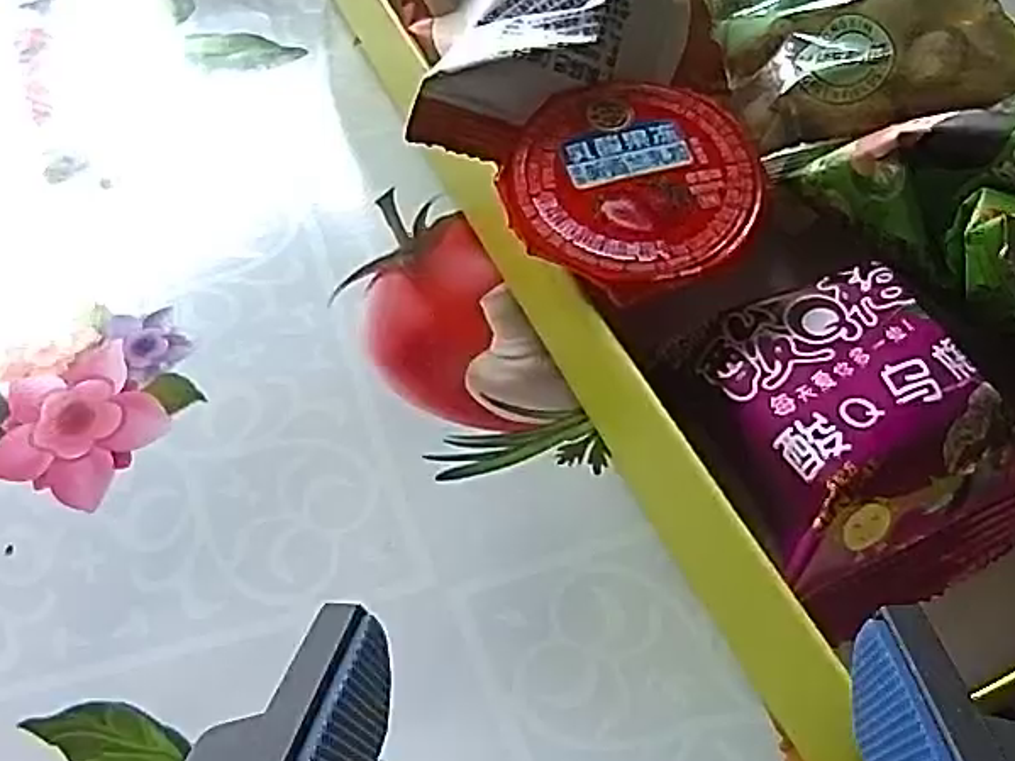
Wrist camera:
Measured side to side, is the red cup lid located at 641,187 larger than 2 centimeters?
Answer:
yes
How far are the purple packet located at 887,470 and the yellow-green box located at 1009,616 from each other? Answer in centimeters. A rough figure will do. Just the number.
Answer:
5
